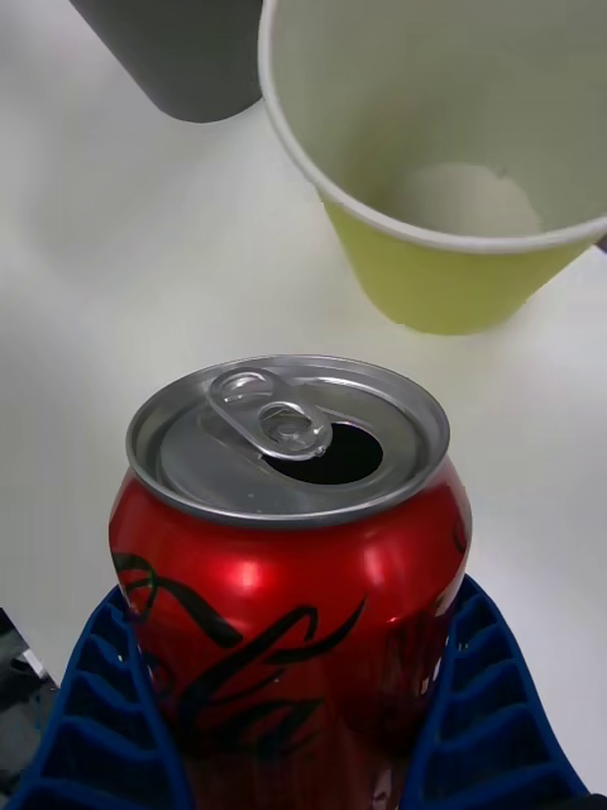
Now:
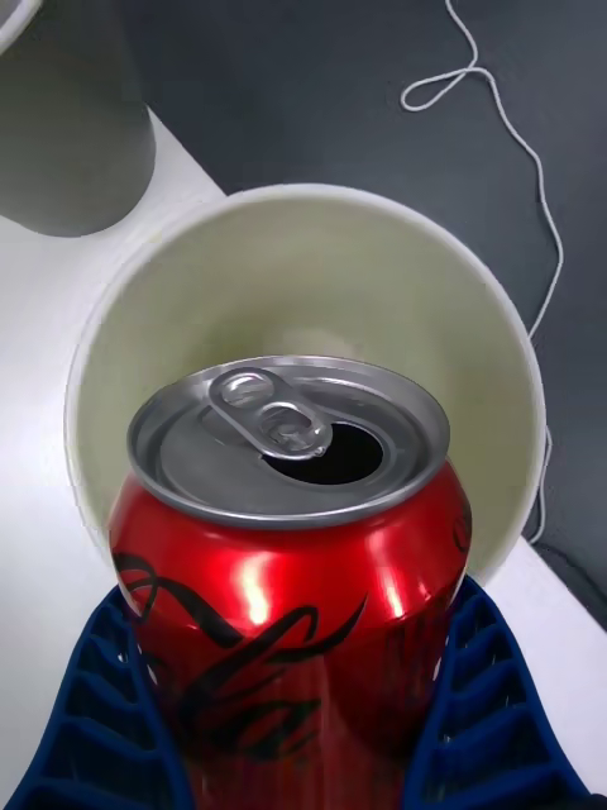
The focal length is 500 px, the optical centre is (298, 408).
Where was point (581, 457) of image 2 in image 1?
out of view
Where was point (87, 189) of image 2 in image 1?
[239, 45]
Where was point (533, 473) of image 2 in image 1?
out of view
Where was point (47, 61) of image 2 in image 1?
out of view
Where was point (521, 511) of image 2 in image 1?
out of view
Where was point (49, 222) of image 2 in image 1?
[204, 97]
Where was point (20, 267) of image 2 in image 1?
[175, 160]
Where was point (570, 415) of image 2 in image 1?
out of view
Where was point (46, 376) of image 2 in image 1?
[198, 250]
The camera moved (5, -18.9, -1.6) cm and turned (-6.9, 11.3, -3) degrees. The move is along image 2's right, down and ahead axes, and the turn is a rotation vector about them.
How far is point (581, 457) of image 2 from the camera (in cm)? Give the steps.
Same point in image 1: out of view, so can't triangulate
Depth by eye ~ 116.4 cm
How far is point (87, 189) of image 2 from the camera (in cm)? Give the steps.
Same point in image 1: (239, 45)
Lens distortion: too large to triangulate
Depth by eye ~ 37.0 cm
